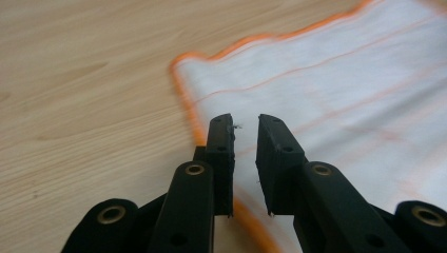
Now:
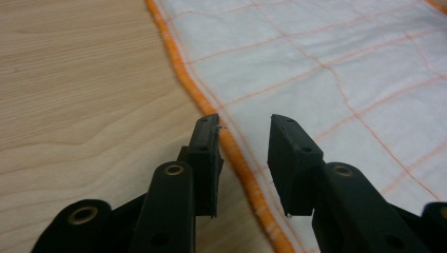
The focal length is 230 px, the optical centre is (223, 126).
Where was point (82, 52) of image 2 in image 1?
[104, 160]
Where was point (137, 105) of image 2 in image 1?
hidden
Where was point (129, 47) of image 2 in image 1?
[154, 150]
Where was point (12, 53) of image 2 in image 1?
[31, 168]
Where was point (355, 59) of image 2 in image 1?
[425, 143]
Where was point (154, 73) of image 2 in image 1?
hidden
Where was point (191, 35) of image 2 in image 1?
hidden
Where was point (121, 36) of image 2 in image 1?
[145, 133]
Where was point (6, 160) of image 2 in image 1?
out of view
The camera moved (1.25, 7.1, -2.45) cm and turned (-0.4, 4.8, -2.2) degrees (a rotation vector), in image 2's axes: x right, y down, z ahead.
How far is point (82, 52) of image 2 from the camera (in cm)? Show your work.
Same point in image 1: (104, 160)
Lens distortion: small
Without the rotation = (104, 160) rotated by (0.4, -4.8, 2.2) degrees = (77, 155)
Disparity in y = 155 - 52 = 103 px
Pixels from centre = 155 - 126 = 29 px
Depth = (focal length * move down - pixels from centre * move ahead) / disparity = (230 * 7.1 - 29 * (-2.45)) / 103 = (1633 - (-71.05)) / 103 = 1704.05 / 103 = 16.5 cm
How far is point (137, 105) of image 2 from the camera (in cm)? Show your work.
Same point in image 1: hidden, so can't triangulate
Estimated depth: about 14.4 cm
